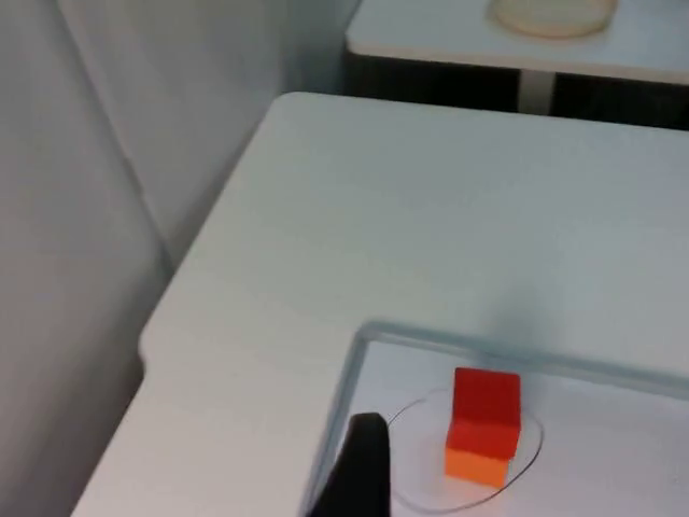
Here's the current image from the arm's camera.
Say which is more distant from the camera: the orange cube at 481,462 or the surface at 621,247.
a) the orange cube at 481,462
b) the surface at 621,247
b)
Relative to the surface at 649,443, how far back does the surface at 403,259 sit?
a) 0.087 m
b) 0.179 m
b)
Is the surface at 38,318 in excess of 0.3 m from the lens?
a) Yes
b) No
a)
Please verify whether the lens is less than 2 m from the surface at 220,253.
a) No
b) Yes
b)
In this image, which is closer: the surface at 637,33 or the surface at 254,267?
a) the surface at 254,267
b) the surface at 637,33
a)
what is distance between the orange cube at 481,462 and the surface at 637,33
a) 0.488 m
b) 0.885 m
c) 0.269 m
b)
